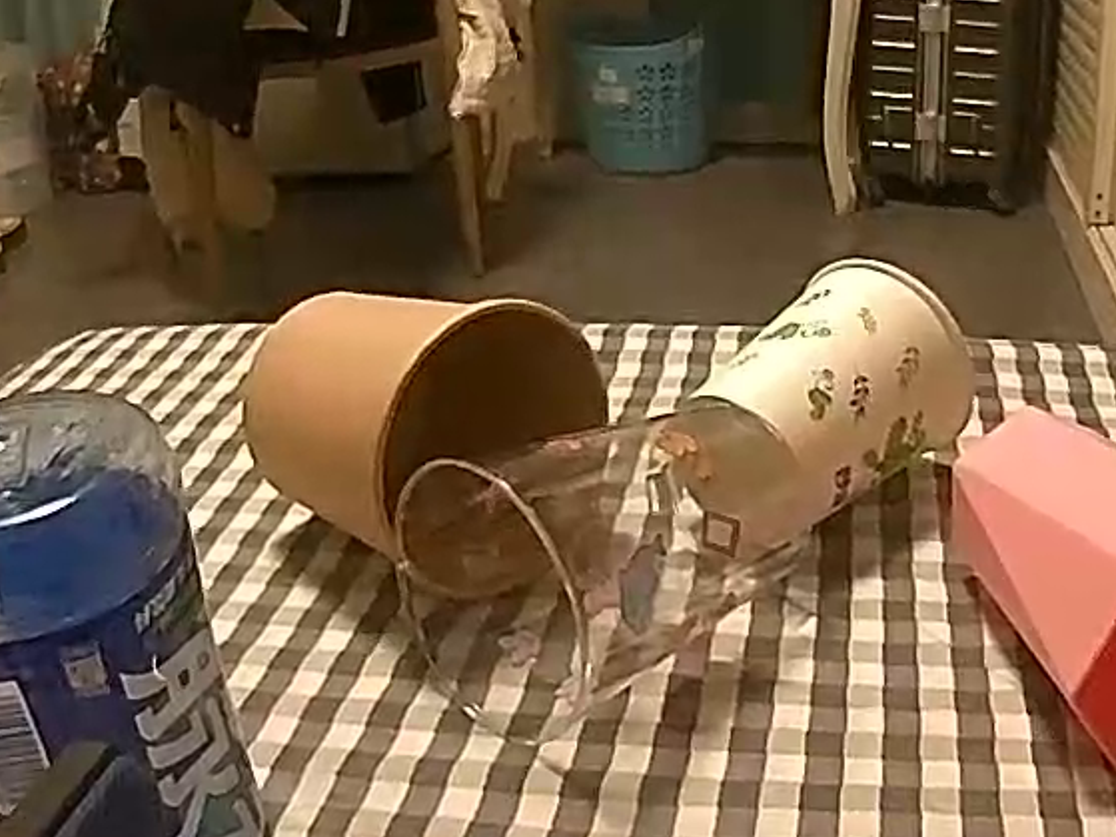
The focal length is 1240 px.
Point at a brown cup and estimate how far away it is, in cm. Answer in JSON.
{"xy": [364, 390], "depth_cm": 32.3}
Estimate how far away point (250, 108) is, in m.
1.792
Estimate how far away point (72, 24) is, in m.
2.992
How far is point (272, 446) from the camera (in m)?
0.348
